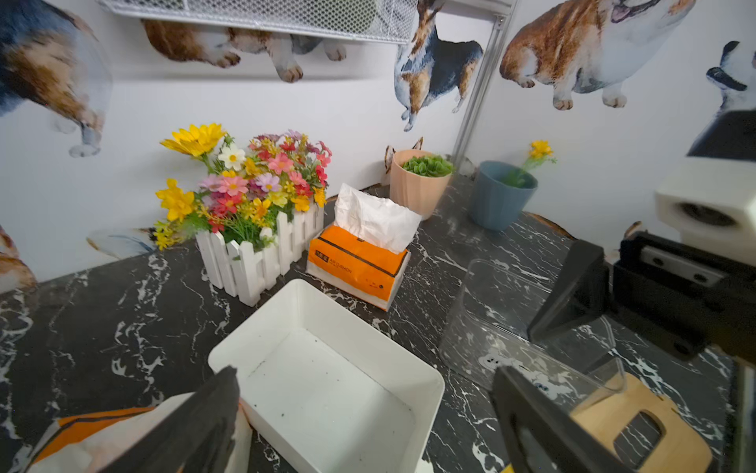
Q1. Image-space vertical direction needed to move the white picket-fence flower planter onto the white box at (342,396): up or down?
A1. Down

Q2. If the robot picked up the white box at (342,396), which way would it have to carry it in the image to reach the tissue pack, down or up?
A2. Up

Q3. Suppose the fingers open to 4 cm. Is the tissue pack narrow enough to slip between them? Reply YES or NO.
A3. NO

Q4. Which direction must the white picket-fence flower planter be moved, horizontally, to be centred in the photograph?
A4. Right

